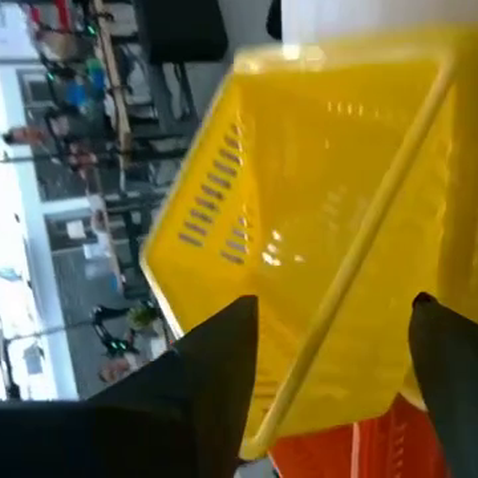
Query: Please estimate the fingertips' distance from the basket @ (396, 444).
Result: Approximately 0.096 metres.
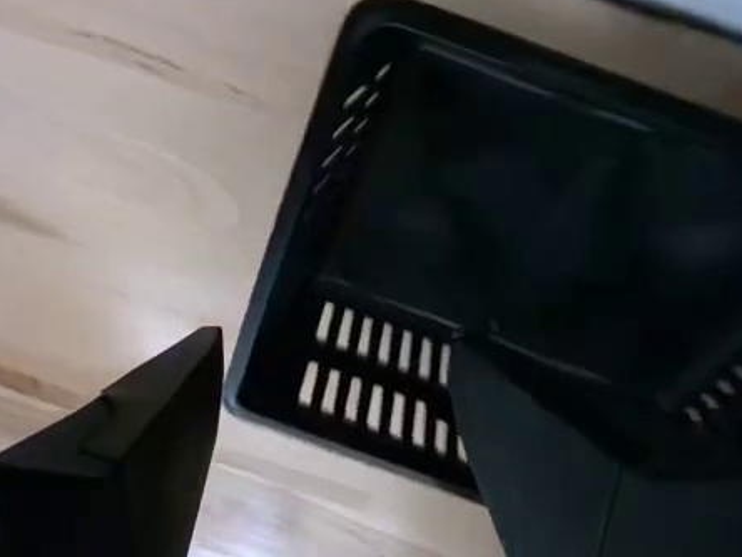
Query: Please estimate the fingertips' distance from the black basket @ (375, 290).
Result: Approximately 0.079 metres.
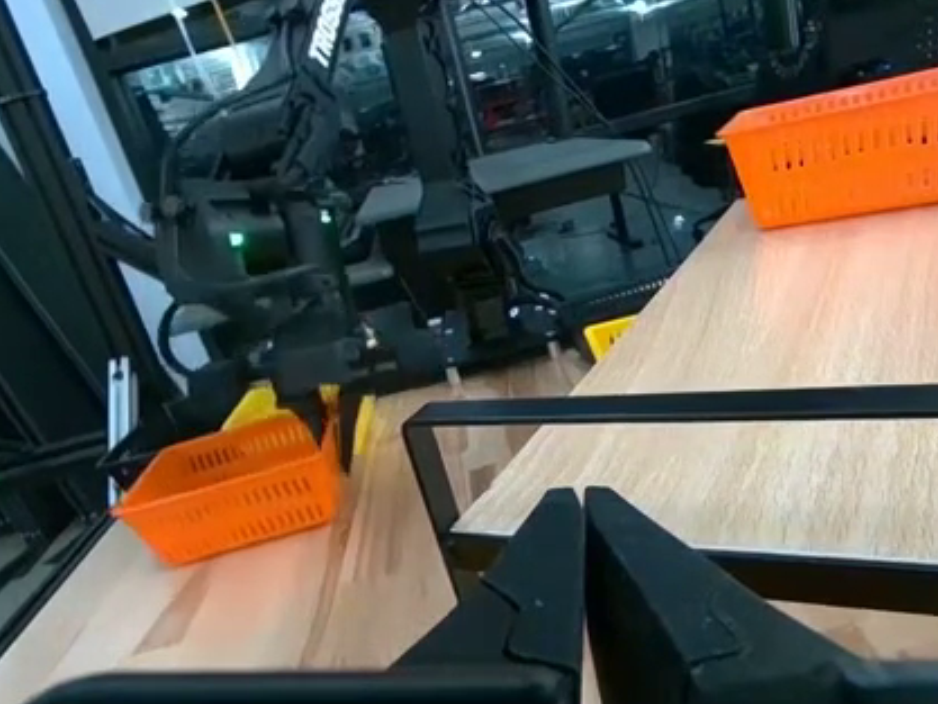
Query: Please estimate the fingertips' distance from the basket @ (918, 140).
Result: Approximately 0.371 metres.
